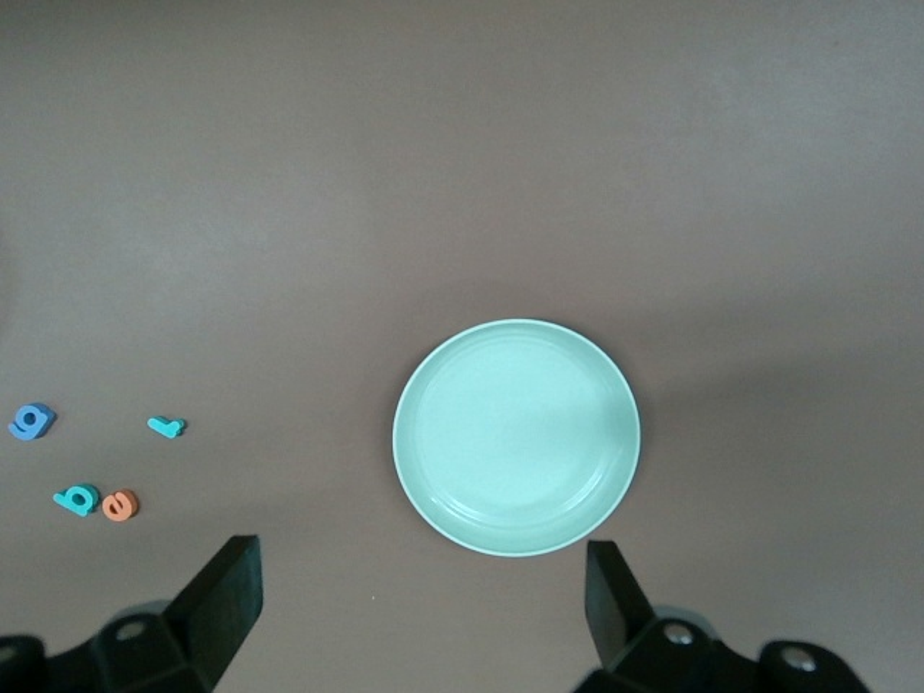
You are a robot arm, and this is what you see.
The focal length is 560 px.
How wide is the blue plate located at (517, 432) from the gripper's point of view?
about 198 millimeters
